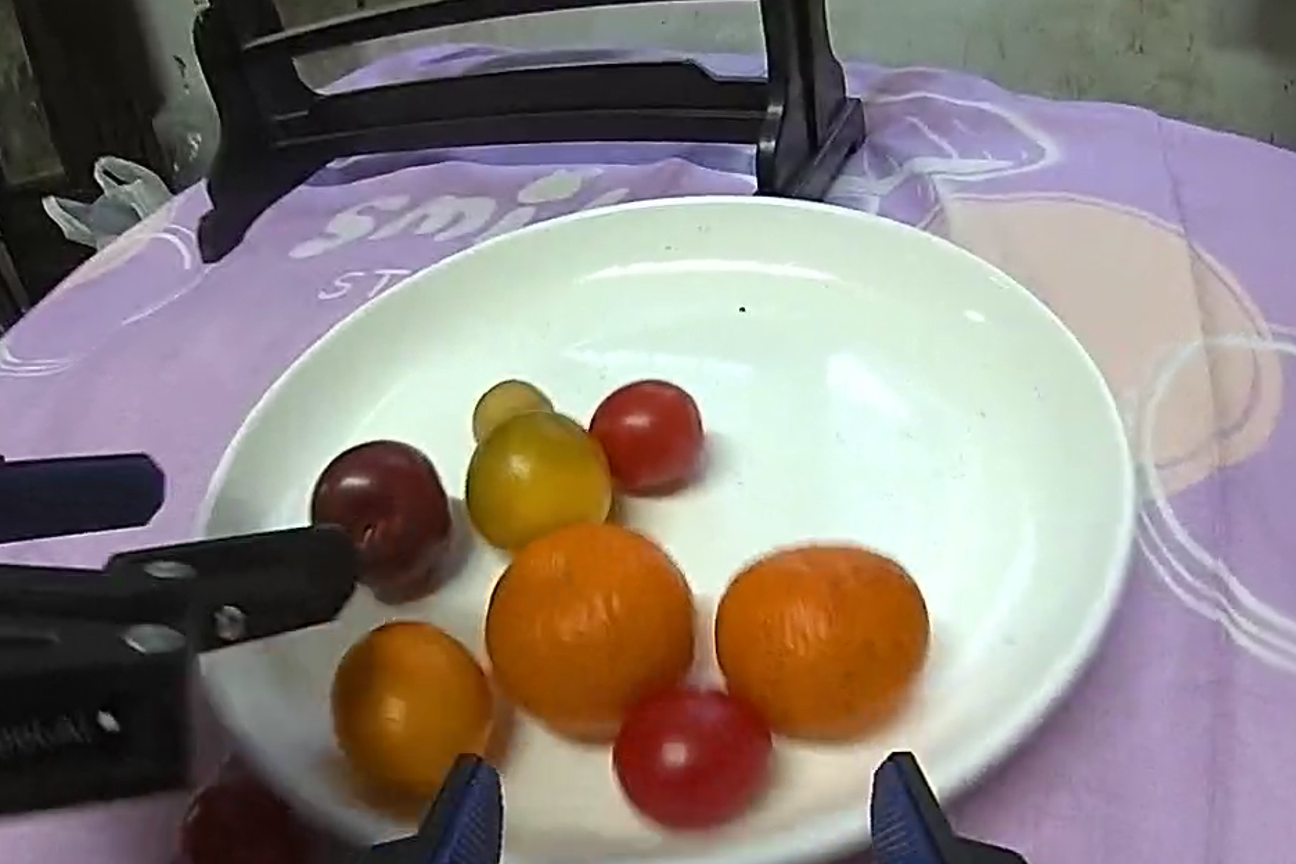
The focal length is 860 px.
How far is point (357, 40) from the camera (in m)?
0.37
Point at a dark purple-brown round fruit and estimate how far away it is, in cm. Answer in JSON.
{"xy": [380, 490], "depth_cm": 20.5}
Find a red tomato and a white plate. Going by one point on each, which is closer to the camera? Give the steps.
Red tomato: pixel (687, 747), depth ≈ 15.6 cm
White plate: pixel (888, 396), depth ≈ 25.4 cm
Depths: 15.6 < 25.4
Closer to the camera: red tomato
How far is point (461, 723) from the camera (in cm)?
16.8
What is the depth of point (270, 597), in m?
0.13
